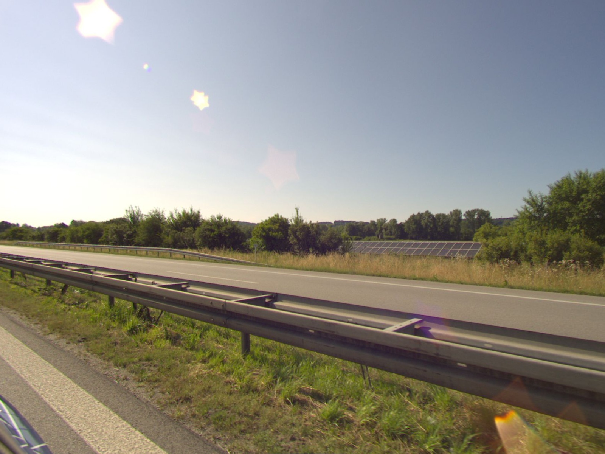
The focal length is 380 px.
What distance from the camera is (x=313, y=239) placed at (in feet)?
105

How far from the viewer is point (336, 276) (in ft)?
54.5

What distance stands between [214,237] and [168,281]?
91.2 ft

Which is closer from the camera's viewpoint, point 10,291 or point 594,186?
point 10,291

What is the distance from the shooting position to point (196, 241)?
4103cm

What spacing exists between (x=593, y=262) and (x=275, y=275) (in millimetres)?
17382

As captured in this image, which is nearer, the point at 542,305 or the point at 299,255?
the point at 542,305

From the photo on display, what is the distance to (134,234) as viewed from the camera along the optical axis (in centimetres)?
5590

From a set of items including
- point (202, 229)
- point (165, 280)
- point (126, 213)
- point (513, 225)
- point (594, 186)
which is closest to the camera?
point (165, 280)

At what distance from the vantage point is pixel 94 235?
211 ft

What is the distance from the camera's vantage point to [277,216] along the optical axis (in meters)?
35.7

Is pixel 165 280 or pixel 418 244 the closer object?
pixel 165 280

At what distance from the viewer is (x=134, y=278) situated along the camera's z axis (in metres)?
13.9

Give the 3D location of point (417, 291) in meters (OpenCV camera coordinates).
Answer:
(3.53, 1.91, 11.55)

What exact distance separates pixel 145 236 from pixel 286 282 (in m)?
43.1

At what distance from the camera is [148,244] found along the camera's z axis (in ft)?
175

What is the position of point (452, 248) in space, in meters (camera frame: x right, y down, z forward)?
(16.92, 2.35, 42.62)

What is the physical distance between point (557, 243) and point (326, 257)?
14.2 meters

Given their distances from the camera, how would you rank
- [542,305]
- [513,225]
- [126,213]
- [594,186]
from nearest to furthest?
[542,305] → [126,213] → [594,186] → [513,225]

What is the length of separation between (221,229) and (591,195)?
6248 centimetres

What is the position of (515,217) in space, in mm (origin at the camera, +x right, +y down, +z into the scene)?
(41453, -1831, 73007)

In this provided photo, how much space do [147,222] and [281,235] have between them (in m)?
24.9

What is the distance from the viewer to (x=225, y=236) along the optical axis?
39784 mm
